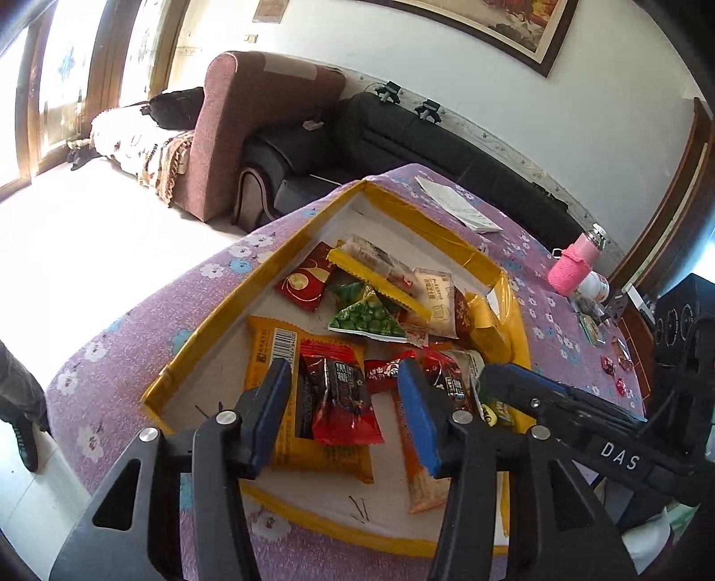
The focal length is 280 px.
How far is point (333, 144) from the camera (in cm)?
142.7
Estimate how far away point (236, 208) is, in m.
1.37
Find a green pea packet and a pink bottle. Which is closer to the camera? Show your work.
Green pea packet: pixel (366, 315), depth ≈ 17.5 cm
Pink bottle: pixel (577, 261), depth ≈ 42.7 cm
Compare the depths: 17.5 < 42.7
Answer: green pea packet
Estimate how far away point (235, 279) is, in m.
0.20
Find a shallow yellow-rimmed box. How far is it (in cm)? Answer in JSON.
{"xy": [207, 372], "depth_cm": 13.3}
